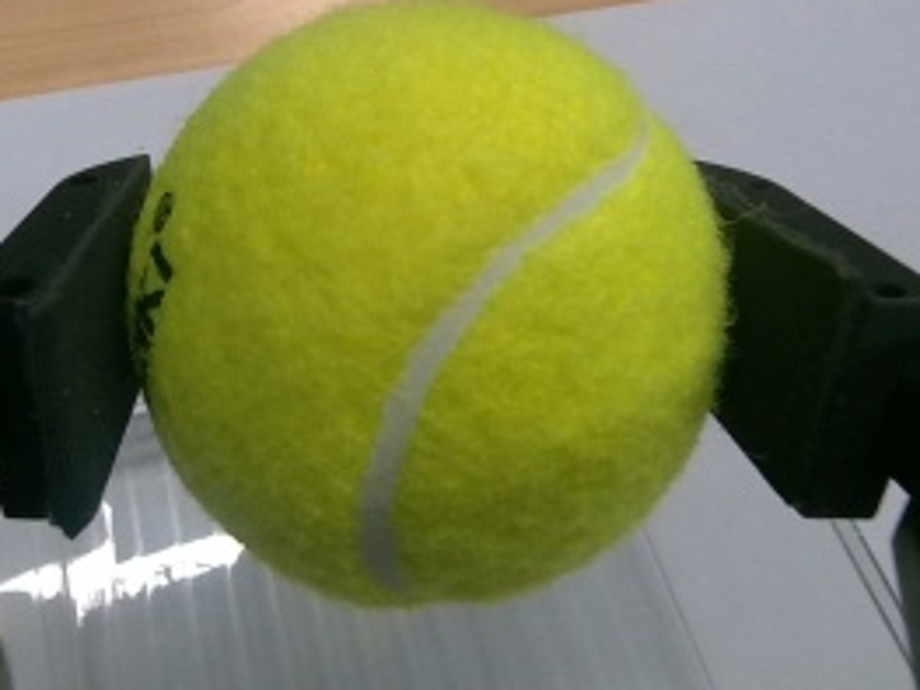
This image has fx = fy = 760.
Checking: how far is the yellow tennis ball from my camera right now?
Roughly 54 millimetres from the viewpoint.
Edge to edge, how wide is the yellow tennis ball?
Somewhere near 50 millimetres.
